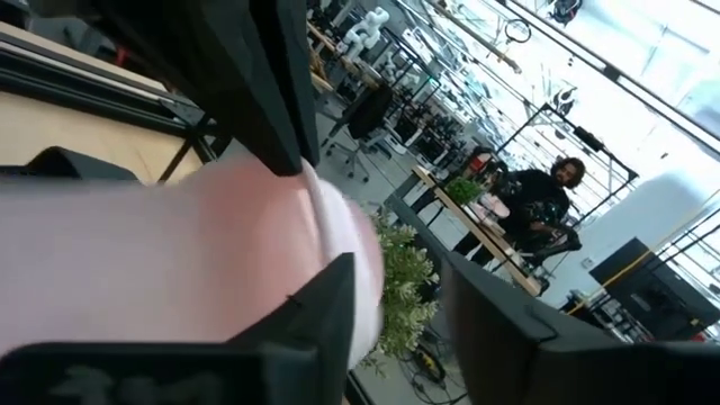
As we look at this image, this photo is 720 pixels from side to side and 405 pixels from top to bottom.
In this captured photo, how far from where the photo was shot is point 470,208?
2687 mm

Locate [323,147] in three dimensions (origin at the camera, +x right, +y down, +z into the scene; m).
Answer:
(-0.421, -0.629, 4.028)

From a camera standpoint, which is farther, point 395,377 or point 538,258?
point 538,258

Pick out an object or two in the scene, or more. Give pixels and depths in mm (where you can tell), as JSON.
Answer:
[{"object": "person", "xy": [551, 197], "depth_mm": 2811}, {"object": "slide", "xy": [146, 259]}]

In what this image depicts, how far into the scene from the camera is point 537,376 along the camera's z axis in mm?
56

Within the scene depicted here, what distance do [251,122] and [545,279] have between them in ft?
9.680

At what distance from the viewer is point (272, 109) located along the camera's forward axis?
0.112 m

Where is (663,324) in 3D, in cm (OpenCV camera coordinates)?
(175.1, 69.5, 208.6)

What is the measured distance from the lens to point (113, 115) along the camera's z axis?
1.762 ft

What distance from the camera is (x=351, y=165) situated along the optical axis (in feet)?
13.844

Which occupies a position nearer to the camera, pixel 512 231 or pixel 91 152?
pixel 91 152

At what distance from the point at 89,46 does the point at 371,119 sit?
241.0cm

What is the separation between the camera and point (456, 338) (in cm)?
9.0

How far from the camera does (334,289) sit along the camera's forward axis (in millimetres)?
78

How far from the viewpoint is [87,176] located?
30.7 cm

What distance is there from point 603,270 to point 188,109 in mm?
2481

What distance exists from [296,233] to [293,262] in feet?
0.037
